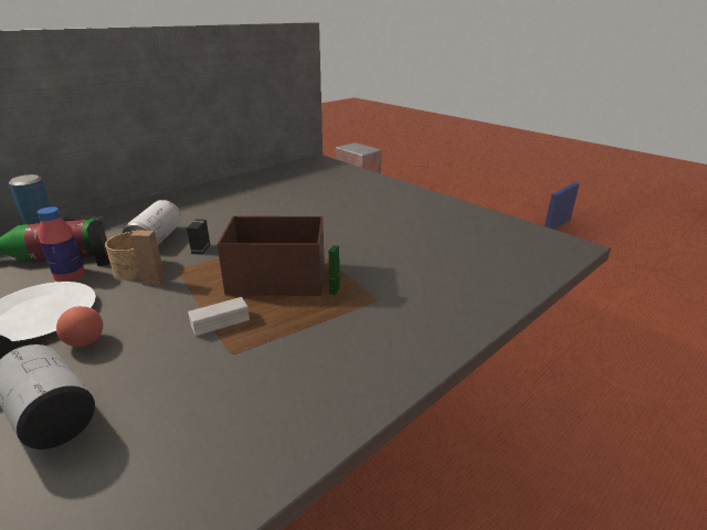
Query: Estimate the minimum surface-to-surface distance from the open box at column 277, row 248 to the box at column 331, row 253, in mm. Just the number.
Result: 14
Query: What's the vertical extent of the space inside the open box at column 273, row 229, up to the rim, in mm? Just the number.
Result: 92
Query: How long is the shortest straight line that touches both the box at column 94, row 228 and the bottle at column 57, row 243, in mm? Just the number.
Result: 21
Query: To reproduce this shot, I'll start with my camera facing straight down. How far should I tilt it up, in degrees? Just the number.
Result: 61
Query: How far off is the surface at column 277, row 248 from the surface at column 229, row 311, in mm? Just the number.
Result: 123
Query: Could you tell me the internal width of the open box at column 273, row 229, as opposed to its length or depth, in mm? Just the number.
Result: 105
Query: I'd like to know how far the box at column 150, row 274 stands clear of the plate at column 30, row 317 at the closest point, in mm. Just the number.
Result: 73
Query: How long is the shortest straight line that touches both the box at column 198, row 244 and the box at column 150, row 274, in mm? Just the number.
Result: 100
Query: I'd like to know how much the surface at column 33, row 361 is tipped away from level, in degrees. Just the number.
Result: 10
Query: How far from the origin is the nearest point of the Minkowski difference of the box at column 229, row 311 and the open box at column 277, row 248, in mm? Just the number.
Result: 44
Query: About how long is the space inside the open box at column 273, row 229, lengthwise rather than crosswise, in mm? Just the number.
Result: 154
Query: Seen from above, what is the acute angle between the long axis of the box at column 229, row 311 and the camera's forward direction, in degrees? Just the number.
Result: 61
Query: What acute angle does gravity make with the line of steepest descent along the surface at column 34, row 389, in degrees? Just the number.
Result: 79
